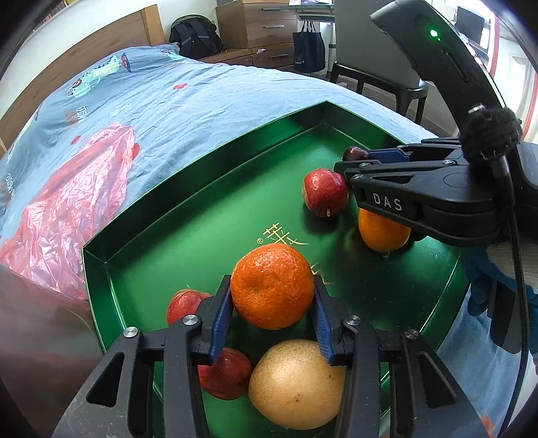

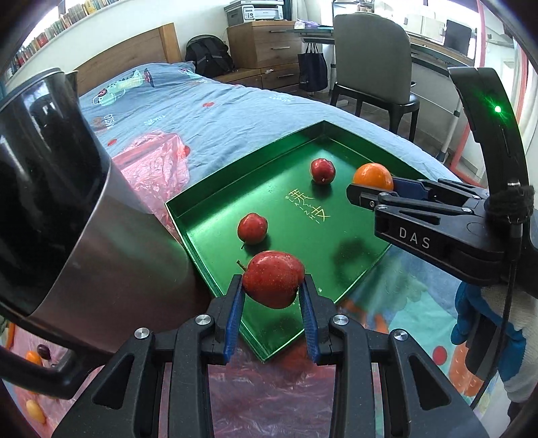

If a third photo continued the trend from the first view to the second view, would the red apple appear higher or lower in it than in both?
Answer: lower
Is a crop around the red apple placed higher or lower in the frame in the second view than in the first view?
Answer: lower
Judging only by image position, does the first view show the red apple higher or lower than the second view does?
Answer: higher
